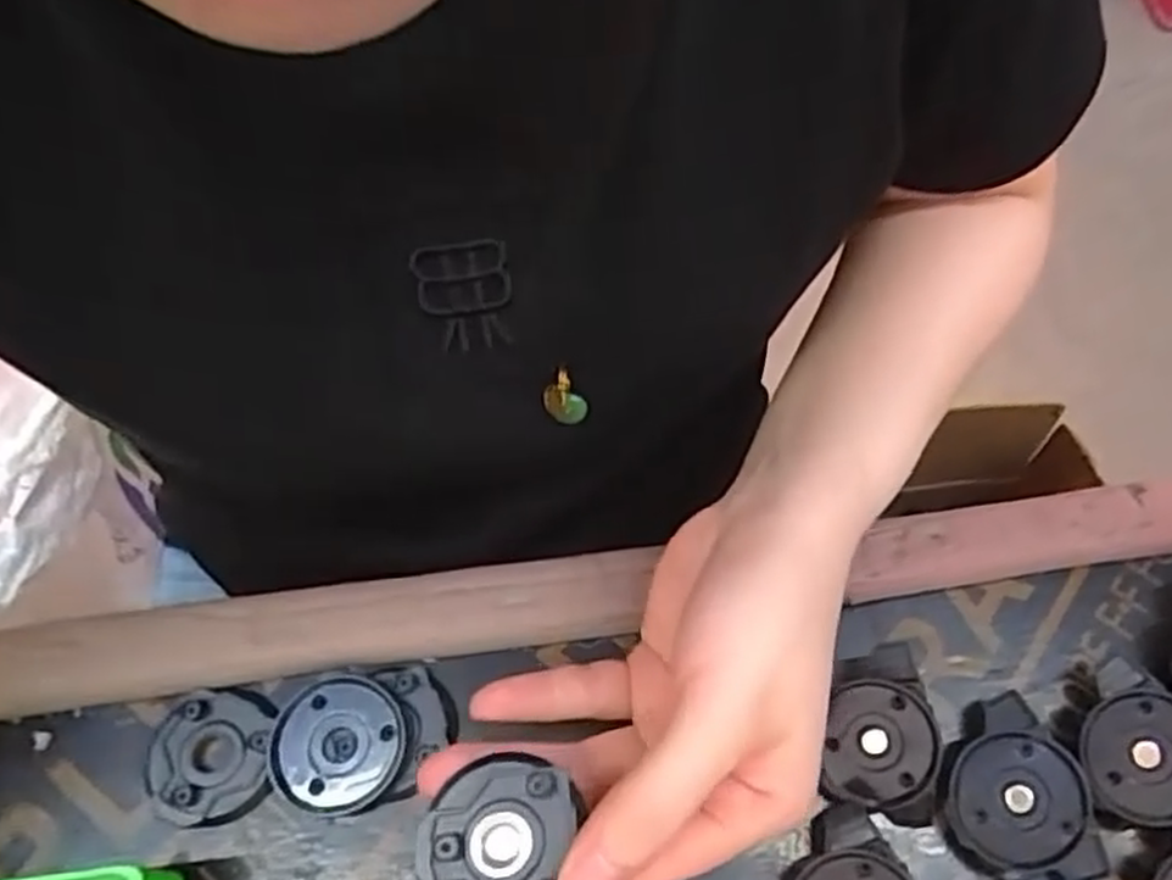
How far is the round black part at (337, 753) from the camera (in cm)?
29.9
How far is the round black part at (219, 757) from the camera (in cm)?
29.5
